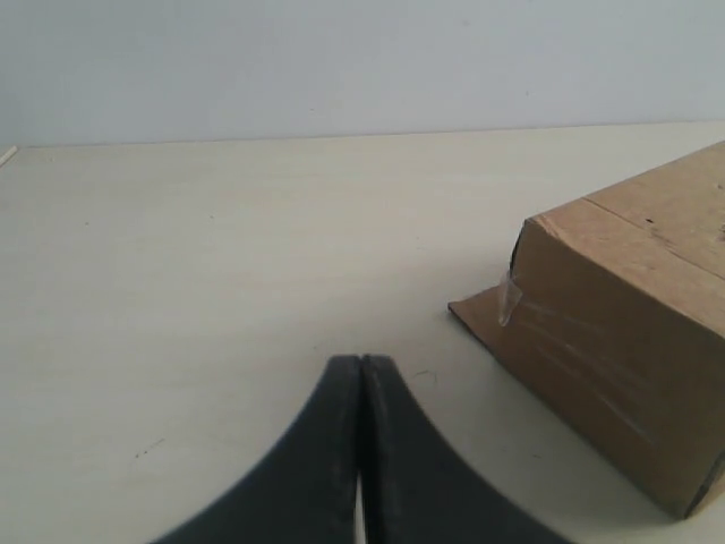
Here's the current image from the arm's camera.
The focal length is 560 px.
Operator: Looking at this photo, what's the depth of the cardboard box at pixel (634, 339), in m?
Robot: Its depth is about 0.26 m.
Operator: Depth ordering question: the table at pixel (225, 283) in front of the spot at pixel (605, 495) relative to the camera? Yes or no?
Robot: No
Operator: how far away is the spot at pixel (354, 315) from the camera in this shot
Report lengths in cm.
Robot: It's roughly 39 cm from the lens.
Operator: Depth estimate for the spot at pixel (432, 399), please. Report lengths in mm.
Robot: Its depth is about 330 mm.
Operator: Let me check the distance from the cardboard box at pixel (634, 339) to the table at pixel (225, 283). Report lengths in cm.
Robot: About 28 cm apart.
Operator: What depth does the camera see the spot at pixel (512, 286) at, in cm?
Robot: I'd say 32 cm.
